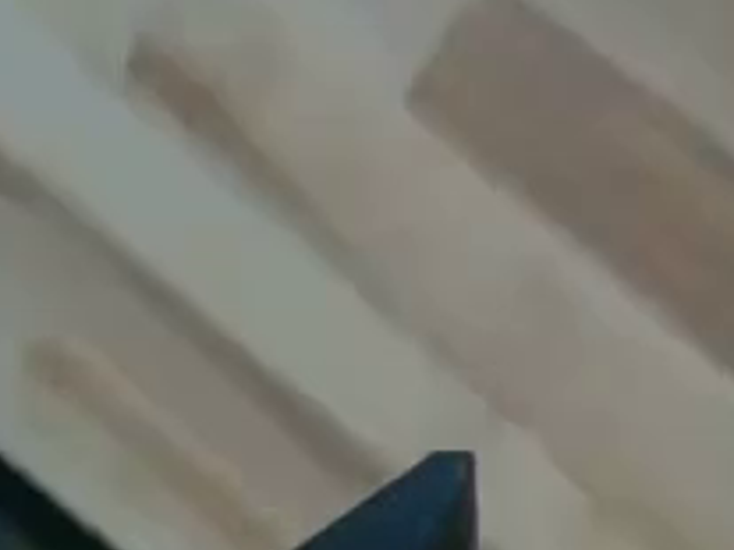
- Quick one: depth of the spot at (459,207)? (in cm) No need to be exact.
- 29 centimeters
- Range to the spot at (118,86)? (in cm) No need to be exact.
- 32 centimeters
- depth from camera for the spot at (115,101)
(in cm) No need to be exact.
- 32 centimeters
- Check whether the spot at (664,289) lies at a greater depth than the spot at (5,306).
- no
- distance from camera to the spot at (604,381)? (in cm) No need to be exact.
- 29 centimeters
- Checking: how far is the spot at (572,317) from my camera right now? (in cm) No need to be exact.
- 28 centimeters
